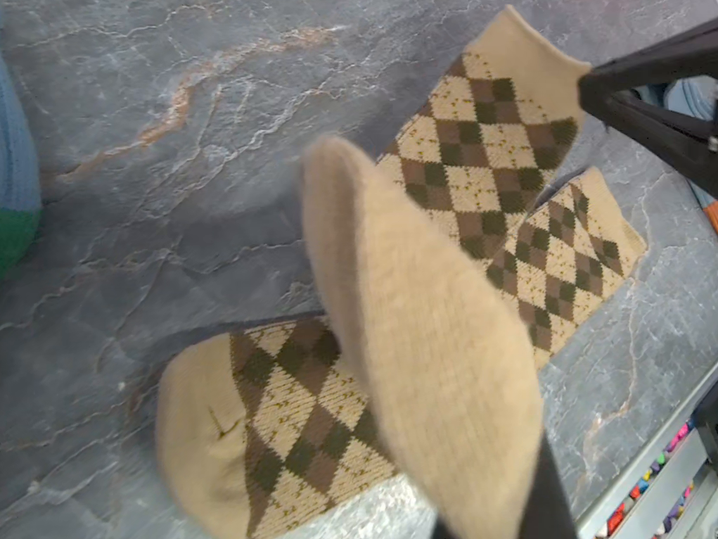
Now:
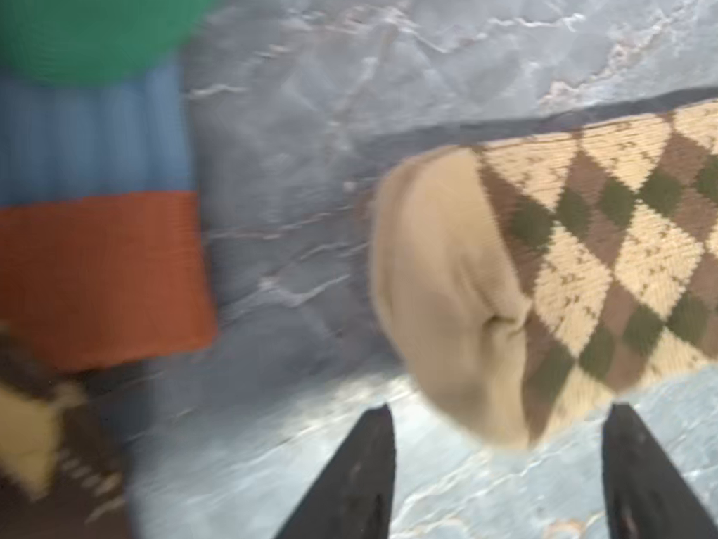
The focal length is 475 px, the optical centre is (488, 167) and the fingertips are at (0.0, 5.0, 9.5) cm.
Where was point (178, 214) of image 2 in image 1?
out of view
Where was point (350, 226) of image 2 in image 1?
[120, 420]
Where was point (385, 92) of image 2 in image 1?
[156, 308]
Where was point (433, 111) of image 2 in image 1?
[196, 317]
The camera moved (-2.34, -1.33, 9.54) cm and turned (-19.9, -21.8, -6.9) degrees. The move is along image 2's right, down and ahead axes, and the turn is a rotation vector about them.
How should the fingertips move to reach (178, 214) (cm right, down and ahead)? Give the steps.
Same point in image 1: out of view, so can't triangulate
Depth ≈ 12.3 cm
Right of the camera = (x − centre x) × depth ÷ focal length = (178 − 488) × 12.3 ÷ 475 = -8.0 cm
Down from the camera = (y − centre y) × depth ÷ focal length = (214 − 167) × 12.3 ÷ 475 = 1.2 cm
Offset = (right, down, depth) − fingertips = (-8.0, 1.2, 12.3) − (0.0, 5.0, 9.5) = (-8.0, -3.8, 2.8) cm
Between the fingers? no
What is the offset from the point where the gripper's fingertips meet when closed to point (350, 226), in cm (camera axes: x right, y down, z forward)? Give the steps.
Same point in image 1: (120, 420)
Lens distortion: small, but non-square pixels can throw off triangulation
Depth ≈ 13.8 cm
Right of the camera = (x − centre x) × depth ÷ focal length = (350 − 488) × 13.8 ÷ 475 = -4.0 cm
Down from the camera = (y − centre y) × depth ÷ focal length = (226 − 167) × 13.8 ÷ 475 = 1.7 cm
Offset = (right, down, depth) − fingertips = (-4.0, 1.7, 13.8) − (0.0, 5.0, 9.5) = (-4.0, -3.3, 4.3) cm
Between the fingers? no
